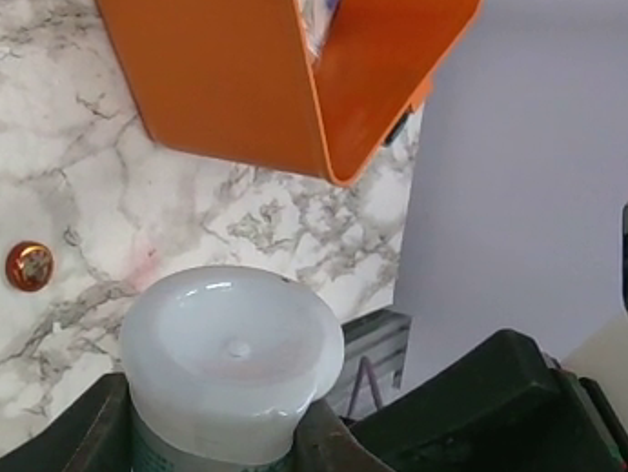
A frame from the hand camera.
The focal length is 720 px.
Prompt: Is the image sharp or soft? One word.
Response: Soft

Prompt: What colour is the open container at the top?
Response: Orange

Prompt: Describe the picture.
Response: A dark gripper holds a white-topped object over a marble-patterned surface with an orange container and a small shiny coppery round item on it.

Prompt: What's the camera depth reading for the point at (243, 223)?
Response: about 0.527 meters

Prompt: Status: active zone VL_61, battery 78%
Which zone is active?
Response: VL_61

